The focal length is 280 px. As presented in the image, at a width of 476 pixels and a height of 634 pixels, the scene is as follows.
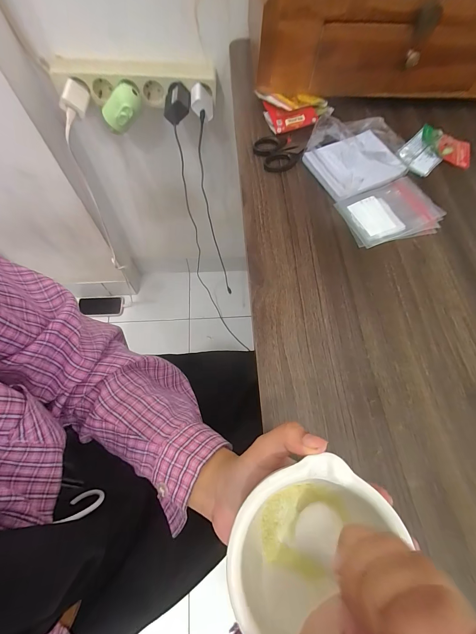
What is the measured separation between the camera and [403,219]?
33.5cm

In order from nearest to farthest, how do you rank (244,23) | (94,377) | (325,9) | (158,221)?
1. (94,377)
2. (325,9)
3. (244,23)
4. (158,221)

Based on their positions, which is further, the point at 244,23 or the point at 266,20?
the point at 244,23

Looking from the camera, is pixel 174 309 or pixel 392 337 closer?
pixel 392 337

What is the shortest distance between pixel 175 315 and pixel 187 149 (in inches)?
23.79

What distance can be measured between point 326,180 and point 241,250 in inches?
30.12

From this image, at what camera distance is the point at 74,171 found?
60.5 cm

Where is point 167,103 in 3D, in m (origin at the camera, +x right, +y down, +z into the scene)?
(-0.127, -0.387, 0.503)

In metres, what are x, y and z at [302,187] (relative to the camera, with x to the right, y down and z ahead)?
(0.082, -0.164, 0.350)

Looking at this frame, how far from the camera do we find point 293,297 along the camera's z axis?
291mm

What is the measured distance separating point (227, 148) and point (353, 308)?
58.3 cm

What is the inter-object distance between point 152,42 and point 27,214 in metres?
0.487

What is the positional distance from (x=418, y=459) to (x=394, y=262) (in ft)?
0.649

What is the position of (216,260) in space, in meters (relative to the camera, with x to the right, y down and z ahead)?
(-0.087, -0.227, 1.107)

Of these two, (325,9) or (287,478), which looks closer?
(287,478)

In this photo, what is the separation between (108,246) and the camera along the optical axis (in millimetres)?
825

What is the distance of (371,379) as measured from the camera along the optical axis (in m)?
0.258

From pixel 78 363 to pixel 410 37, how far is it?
0.541 meters

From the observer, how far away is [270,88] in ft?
1.269

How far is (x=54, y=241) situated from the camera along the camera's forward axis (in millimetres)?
790

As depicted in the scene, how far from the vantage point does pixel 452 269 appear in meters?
0.314

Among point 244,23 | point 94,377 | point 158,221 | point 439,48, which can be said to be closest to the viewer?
point 94,377

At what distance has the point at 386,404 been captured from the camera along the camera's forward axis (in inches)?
9.83
